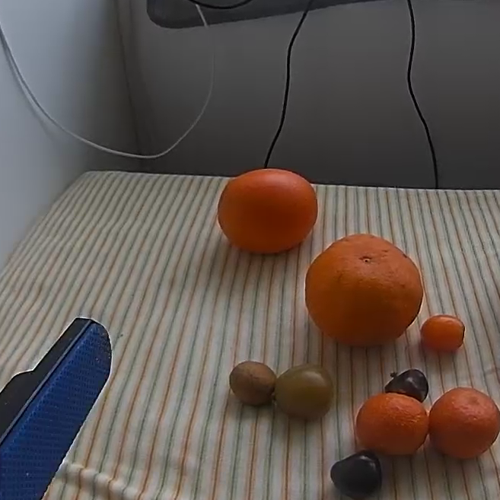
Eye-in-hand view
**Using top-left origin pixel coordinates, which of the smooth large orange at pixel (361, 286) or the small dull-orange round fruit at pixel (463, 420) has the minimum vertical coordinate?**
the smooth large orange

**To make the centring error on the small dull-orange round fruit at pixel (463, 420) worse, should the camera be rotated right or left?**
left

**To push the small dull-orange round fruit at pixel (463, 420) away from the smooth large orange at pixel (361, 286), which side of the small dull-orange round fruit at pixel (463, 420) does my hand go on, left or right, from the camera's view?**
left

**Would pulling the smooth large orange at pixel (361, 286) to the left bring it closer to the centre of the photo?**
yes

**Holding which one near the lens would let the robot see less of the scene, the smooth large orange at pixel (361, 286) or the olive-green round fruit at pixel (302, 390)?**
the smooth large orange

**Would the claim that the smooth large orange at pixel (361, 286) is larger than the olive-green round fruit at pixel (302, 390) be incorrect for the real objects?**
no

